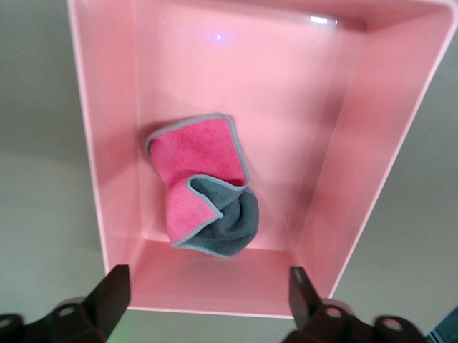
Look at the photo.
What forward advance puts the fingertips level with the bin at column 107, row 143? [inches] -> 3.3 in
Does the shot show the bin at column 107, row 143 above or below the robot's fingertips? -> above
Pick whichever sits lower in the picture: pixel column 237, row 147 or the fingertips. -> the fingertips
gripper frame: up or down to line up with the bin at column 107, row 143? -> up
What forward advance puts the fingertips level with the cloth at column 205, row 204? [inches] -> 6.0 in
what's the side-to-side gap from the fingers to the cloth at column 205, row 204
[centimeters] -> 1.7 cm to the left
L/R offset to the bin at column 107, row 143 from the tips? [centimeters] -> 9.4 cm to the left
